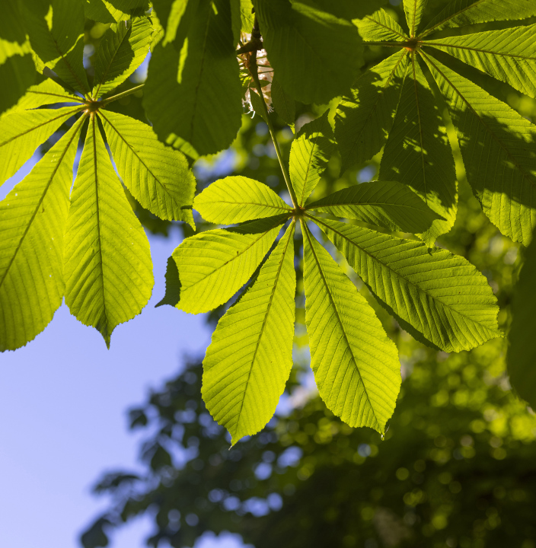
Camera distance of the leaf midrib @ (265, 323), in cm? Roughly is fine. 45 centimeters
Please tell me the depth of the green leaflet @ (103, 246) as seen from the camera. Answer in cm. Roughly is fine. 44 centimeters
Which of pixel (333, 9) and pixel (288, 291) is at the greater distance from the camera? Pixel (288, 291)
Find the depth of pixel (174, 116). Answer in cm. Roughly is fine. 36 centimeters
If I'm looking through this camera, how far away is pixel (179, 285), in cm? Roughly is fine. 45 centimeters
Distance from the green leaflet @ (103, 246) to pixel (179, 285), in cm? Roughly is fine. 6 centimeters
Compute the norm of the vector from the leaf midrib @ (265, 323) to pixel (288, 291). Answer in cm. Roughly is fine. 3 centimeters
How far would I have to move to get from pixel (333, 9) to pixel (174, 116) in a straight line, in cm? Roughly is fine. 10 centimeters
